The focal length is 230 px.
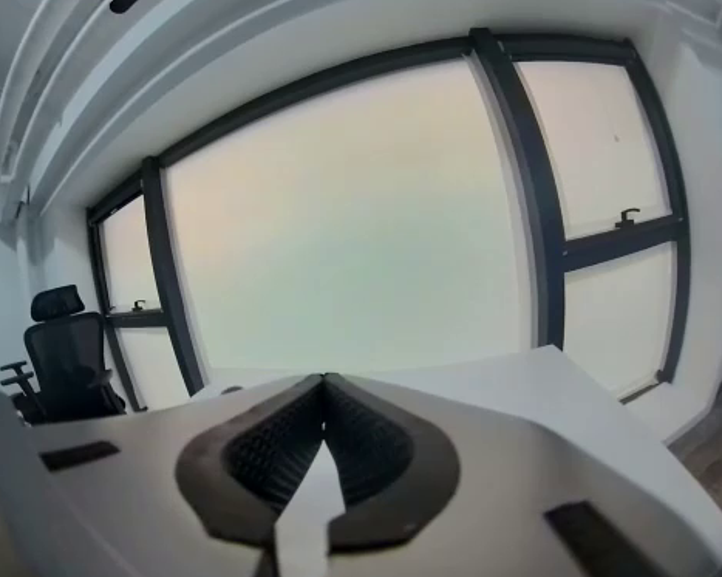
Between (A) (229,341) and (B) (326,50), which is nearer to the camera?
(B) (326,50)

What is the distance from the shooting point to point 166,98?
1.702ft

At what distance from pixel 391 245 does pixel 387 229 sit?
0.197 feet

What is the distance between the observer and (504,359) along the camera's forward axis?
50.8cm

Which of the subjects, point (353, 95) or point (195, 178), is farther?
point (195, 178)

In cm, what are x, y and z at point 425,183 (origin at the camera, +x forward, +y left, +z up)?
(80.0, -24.7, 37.8)

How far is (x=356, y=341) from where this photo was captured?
951 mm

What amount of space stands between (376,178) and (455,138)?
340mm

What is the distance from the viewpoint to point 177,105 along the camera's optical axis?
587mm

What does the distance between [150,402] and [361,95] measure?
2391 millimetres

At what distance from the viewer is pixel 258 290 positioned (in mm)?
967

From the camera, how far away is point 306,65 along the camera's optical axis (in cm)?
64.1

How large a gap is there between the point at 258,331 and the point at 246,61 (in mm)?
1116

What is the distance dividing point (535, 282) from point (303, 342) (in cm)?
94.0

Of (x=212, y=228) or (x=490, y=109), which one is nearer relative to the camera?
(x=490, y=109)

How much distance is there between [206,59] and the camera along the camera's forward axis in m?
0.46

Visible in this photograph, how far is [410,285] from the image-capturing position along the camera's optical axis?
34.66 inches

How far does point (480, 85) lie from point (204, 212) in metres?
1.35

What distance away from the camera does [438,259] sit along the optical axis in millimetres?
849

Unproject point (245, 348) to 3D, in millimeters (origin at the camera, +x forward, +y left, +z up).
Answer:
(1039, 553, -307)

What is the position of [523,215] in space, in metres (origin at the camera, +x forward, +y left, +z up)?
(0.761, -0.602, 0.246)
